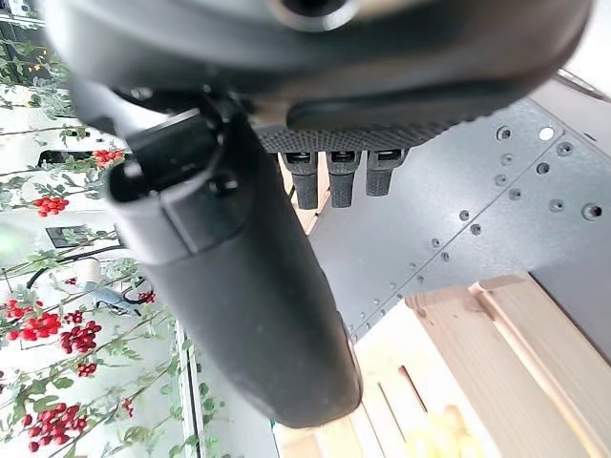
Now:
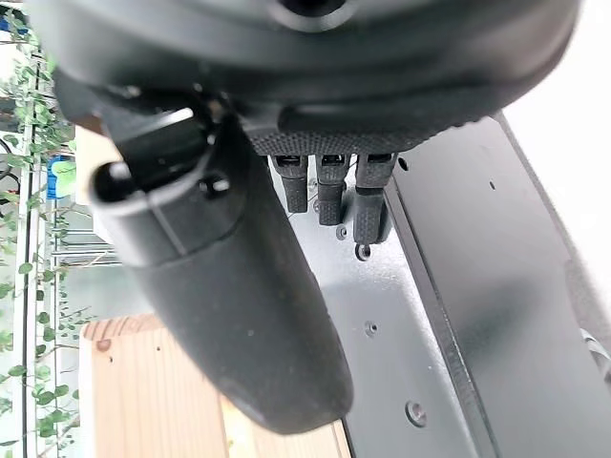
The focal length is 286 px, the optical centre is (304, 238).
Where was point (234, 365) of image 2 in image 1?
moved
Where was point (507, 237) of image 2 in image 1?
out of view
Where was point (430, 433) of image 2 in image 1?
out of view
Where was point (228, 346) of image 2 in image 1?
moved
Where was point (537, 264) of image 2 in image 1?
out of view
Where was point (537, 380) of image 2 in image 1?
out of view
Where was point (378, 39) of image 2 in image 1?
on the gripper
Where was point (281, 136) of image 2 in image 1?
on the gripper
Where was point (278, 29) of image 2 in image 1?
on the gripper
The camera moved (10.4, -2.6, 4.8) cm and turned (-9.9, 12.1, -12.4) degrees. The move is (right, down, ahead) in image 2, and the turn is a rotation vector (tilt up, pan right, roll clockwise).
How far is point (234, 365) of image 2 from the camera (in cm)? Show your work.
Match in image 1: it moved, so can't triangulate
Depth by eye ~ 6.7 cm
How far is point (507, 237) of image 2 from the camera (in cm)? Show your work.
Match in image 1: out of view, so can't triangulate
Depth by eye ~ 12.9 cm
